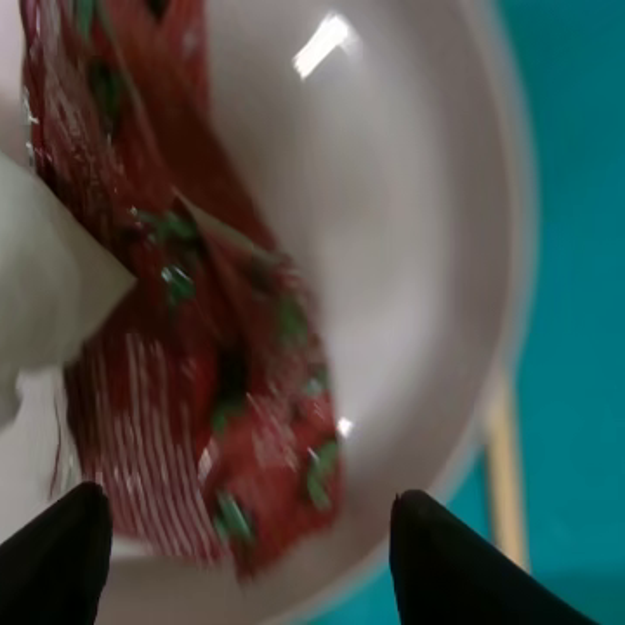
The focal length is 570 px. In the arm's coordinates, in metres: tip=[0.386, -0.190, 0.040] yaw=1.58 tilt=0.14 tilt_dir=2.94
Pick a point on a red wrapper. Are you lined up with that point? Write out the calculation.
Red wrapper: pixel (203, 427)
Spot straight below the gripper: (247, 431)
Error right in the image ~ -0.009 m
Error up in the image ~ 0.001 m
Image right, in the arm's axes = (cos(yaw), sin(yaw)) = (cos(1.58), sin(1.58)) = (-0.009, 1.000)
Image up, in the arm's axes = (-sin(yaw), cos(yaw)) = (-1.000, -0.009)
Move = error right * image right + error up * image up = -0.009 * (-0.009, 1.000) + 0.001 * (-1.000, -0.009) = (-0.001, -0.009) m
New position = tip + move = (0.386, -0.190) + (-0.001, -0.009) = (0.385, -0.199) m
Length of the move = sqrt((-0.001)**2 + (-0.009)**2) = 0.009 m
Lined up (within 0.02 m)? 0.009 < 0.02, so yes
